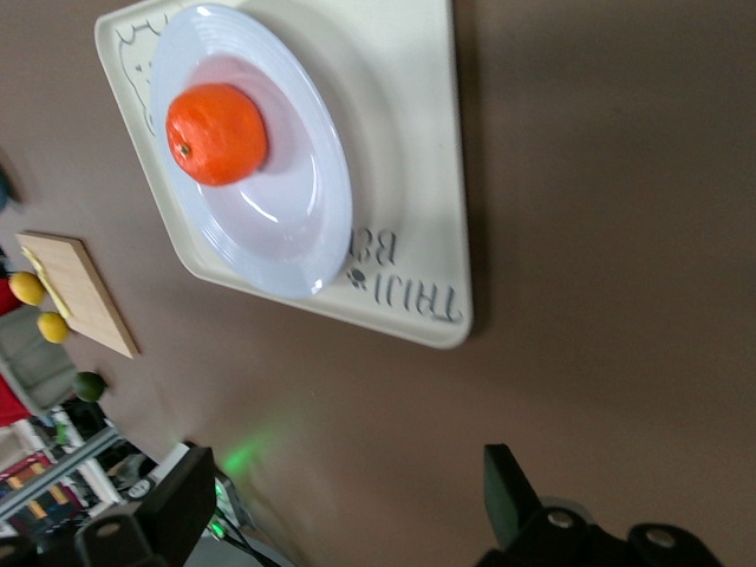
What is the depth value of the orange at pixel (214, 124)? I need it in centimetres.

The orange at pixel (214, 124) lies at roughly 31.8 cm from the camera.

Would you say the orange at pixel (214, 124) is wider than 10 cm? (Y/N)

N.

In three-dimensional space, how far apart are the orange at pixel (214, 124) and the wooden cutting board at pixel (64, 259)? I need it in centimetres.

The orange at pixel (214, 124) and the wooden cutting board at pixel (64, 259) sit about 68.7 cm from each other.

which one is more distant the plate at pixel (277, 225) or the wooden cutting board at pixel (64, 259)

Seen from the camera, of the plate at pixel (277, 225) and the wooden cutting board at pixel (64, 259) the further one is the wooden cutting board.

